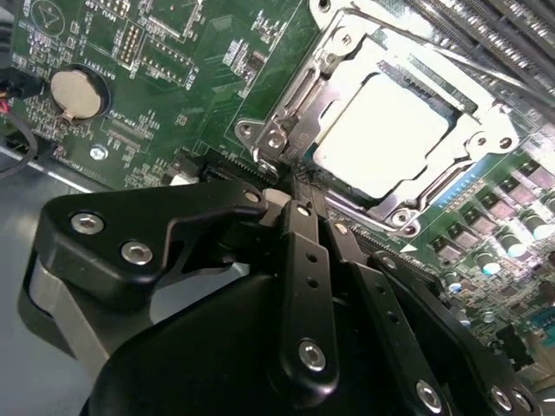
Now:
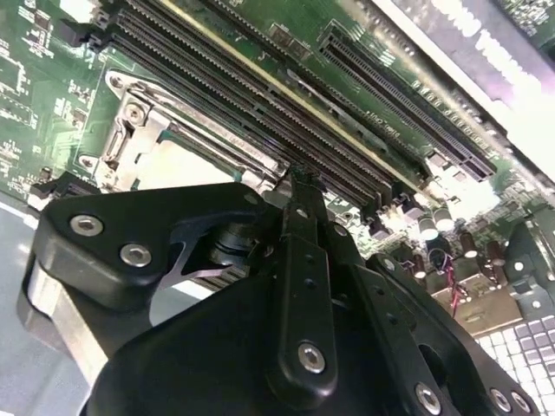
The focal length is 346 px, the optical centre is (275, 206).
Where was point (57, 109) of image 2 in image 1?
[228, 56]
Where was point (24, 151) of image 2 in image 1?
[163, 125]
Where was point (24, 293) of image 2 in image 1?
on the gripper
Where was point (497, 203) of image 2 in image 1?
out of view
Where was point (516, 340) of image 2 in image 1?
out of view
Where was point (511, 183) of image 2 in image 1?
out of view
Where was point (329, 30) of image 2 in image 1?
out of view
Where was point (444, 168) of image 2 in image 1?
out of view
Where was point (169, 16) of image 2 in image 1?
out of view
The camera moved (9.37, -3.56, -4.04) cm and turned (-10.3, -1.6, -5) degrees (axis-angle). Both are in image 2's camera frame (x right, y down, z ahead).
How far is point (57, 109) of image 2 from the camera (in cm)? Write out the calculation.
In image 1: (228, 56)
Lens distortion: small
Corrected for the turn = (228, 56) rotated by (10.3, 1.6, 5) degrees = (251, -28)
Disparity in x = 251 − 57 = 194 px
Pixels from centre = 251 − 275 = -24 px
Depth = (focal length × move right − pixels from centre × move ahead) ÷ disparity = (346 × 9.37 − (-24) × (-4.04)) ÷ 194 = (3242.02 − 96.96) ÷ 194 = 3145.06 ÷ 194 = 16.2 cm
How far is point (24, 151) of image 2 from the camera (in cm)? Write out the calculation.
In image 1: (163, 125)
Lens distortion: small
Corrected for the turn = (163, 125) rotated by (10.3, 1.6, 5) degrees = (178, 47)
Disparity in x = 178 − 24 = 154 px
Pixels from centre = 178 − 275 = -97 px
Depth = (focal length × move right − pixels from centre × move ahead) ÷ disparity = (346 × 9.37 − (-97) × (-4.04)) ÷ 154 = (3242.02 − 391.88) ÷ 154 = 2850.14 ÷ 154 = 18.5 cm
